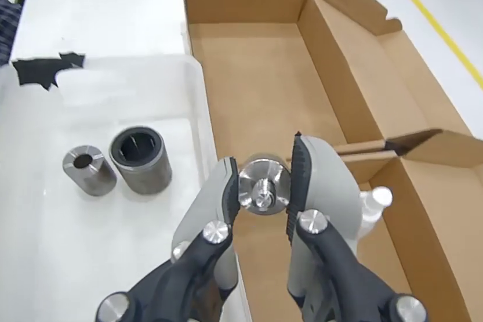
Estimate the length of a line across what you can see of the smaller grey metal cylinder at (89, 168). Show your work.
Physical size: about 6.0 cm
Edges: (70, 149), (111, 190)
Size in pixels = sqrt((111 - 70)^2 + (190 - 149)^2) = 58 px
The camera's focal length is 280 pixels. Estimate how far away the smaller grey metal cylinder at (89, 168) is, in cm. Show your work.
Depth = focal length * physical size / size in pixels = 280 * 6.0 / 58 = 29.0 cm
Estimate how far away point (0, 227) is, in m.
0.27
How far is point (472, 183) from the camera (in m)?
0.41
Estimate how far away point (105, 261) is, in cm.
28.4
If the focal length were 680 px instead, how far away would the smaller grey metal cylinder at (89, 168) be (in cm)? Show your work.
Depth = focal length * physical size / size in pixels = 680 * 6.0 / 58 = 70.3 cm
